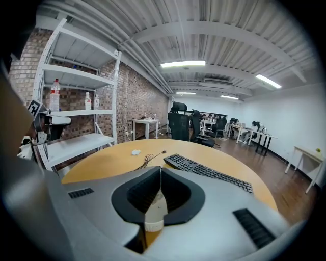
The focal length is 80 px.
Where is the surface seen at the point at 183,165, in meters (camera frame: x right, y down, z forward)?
(0.102, 0.168, 0.336)

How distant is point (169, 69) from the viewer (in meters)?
2.455

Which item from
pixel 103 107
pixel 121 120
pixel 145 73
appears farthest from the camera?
pixel 145 73

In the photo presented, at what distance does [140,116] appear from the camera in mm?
2700

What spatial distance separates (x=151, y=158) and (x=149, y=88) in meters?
3.180

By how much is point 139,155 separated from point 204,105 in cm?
507.0

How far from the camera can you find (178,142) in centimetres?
71.1

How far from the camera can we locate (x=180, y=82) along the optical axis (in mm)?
3697

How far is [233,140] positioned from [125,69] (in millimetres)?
5069

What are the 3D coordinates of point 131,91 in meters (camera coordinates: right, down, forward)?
(-0.887, -1.147, 2.042)

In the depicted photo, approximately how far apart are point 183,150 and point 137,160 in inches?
13.09

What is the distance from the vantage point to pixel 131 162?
37.8 centimetres

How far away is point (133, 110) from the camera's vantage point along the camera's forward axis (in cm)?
229.6

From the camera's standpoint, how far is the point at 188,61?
1.419 meters

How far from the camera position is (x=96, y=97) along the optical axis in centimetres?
82.2

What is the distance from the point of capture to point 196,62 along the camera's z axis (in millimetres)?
1395

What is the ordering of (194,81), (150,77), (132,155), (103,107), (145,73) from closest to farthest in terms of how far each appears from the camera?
(132,155)
(103,107)
(145,73)
(150,77)
(194,81)

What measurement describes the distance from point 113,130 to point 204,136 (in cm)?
164.0

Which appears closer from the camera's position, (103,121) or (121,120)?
(103,121)

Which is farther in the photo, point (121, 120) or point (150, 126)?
point (150, 126)

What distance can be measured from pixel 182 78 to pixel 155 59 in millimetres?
1860

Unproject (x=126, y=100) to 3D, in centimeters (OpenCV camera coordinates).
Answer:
(-97.3, -82.4, 194.2)

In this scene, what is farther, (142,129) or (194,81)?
(194,81)
